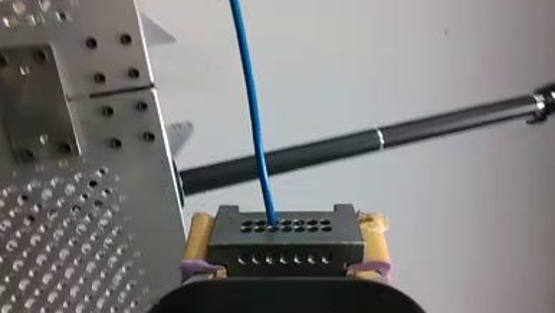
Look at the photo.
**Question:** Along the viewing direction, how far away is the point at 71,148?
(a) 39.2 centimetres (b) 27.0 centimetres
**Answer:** (a) 39.2 centimetres

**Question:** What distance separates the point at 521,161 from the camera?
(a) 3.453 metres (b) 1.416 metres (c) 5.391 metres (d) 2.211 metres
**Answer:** (b) 1.416 metres

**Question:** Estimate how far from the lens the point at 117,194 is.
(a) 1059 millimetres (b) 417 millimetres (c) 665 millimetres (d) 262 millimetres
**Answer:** (b) 417 millimetres

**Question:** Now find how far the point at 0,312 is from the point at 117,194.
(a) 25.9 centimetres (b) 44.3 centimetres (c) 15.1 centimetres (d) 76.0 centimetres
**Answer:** (c) 15.1 centimetres

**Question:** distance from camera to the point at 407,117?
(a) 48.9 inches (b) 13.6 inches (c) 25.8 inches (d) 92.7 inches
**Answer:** (a) 48.9 inches

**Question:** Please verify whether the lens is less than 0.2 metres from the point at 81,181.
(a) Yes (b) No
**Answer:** (b) No

